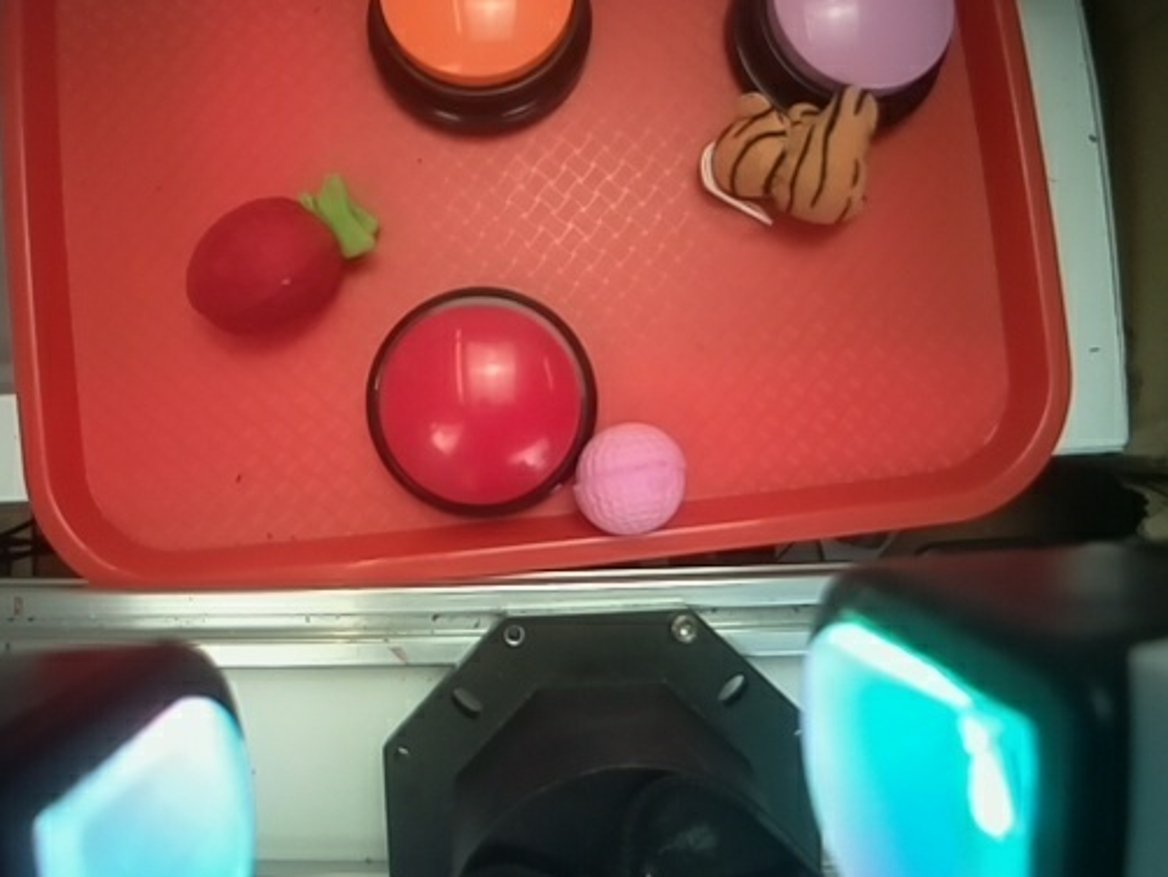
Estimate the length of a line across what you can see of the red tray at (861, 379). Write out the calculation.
Physical size ≈ 40.9 cm
Opposite edges: (7, 232), (1040, 170)
Size in pixels = sqrt((1040 - 7)^2 + (232 - 170)^2) = 1035 px
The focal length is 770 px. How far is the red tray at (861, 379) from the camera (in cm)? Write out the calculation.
Depth = focal length * physical size / size in pixels = 770 * 40.9 / 1035 = 30.4 cm
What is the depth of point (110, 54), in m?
0.30
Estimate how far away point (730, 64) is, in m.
0.30
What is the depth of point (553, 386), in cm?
27.0
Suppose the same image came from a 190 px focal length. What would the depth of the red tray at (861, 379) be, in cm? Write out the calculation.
Depth = focal length * physical size / size in pixels = 190 * 40.9 / 1035 = 7.5 cm
